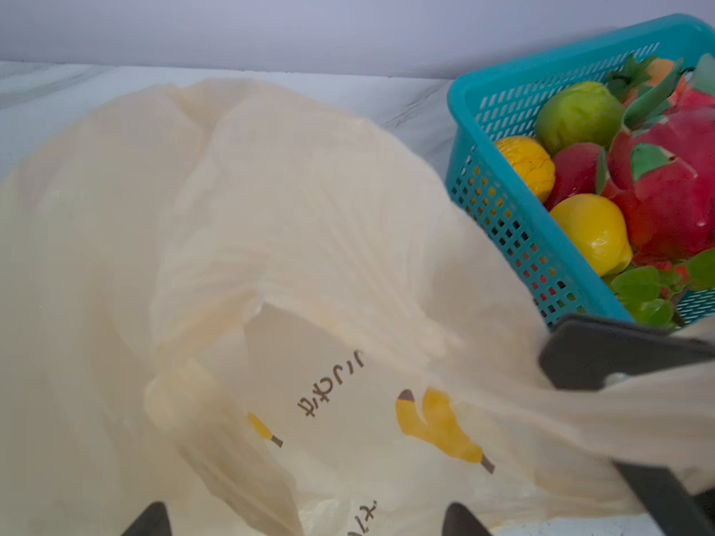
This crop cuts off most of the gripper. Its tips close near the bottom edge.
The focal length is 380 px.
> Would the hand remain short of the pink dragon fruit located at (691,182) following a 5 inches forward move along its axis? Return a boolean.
True
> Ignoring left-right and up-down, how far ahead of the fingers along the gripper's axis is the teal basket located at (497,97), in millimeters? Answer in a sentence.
Ignoring sideways offset, the teal basket located at (497,97) is ahead of the fingertips along the gripper's pointing direction by 307 millimeters.
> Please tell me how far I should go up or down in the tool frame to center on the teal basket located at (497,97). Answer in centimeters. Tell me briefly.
Move the gripper 9.1 centimeters up.
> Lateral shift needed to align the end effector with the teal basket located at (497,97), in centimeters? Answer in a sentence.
The off-center distance of the teal basket located at (497,97) from the gripper centerline is 16.5 centimeters to the right.
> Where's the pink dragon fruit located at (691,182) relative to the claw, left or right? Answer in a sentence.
To line up with the pink dragon fruit located at (691,182), the gripper must shift right.
